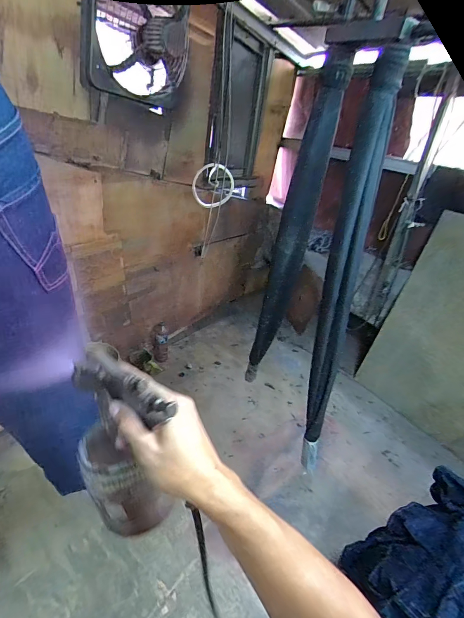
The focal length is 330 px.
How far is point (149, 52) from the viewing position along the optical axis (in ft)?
4.754

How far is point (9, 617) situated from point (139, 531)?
130.7 centimetres

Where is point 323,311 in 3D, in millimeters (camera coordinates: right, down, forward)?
(293, 7, 1066)

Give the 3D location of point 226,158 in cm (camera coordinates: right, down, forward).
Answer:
(-3.8, -103.2, 226.4)

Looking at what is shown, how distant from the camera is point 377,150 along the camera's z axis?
2.666ft

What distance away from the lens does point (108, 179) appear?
172.4 cm

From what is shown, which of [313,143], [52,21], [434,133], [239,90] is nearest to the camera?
[313,143]

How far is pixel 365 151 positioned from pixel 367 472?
1.618 meters

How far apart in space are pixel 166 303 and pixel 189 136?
1232mm

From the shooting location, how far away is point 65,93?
1.408m

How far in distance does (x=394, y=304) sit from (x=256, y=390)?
1.149 m

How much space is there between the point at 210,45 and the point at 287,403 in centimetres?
212.1

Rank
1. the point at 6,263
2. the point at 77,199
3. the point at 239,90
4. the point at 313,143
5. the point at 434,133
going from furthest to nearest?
the point at 239,90
the point at 77,199
the point at 434,133
the point at 313,143
the point at 6,263

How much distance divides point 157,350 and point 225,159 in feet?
4.879

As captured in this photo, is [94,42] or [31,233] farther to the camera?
[94,42]

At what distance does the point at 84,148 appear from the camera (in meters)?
1.557

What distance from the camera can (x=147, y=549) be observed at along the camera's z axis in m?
1.341

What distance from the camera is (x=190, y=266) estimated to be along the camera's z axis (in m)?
2.631

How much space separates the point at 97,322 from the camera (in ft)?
7.102

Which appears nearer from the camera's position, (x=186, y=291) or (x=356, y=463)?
(x=356, y=463)

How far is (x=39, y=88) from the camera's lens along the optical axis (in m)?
1.332

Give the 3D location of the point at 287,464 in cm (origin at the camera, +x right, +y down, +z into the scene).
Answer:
(29.3, 82.6, 175.9)

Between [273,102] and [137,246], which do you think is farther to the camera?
[273,102]
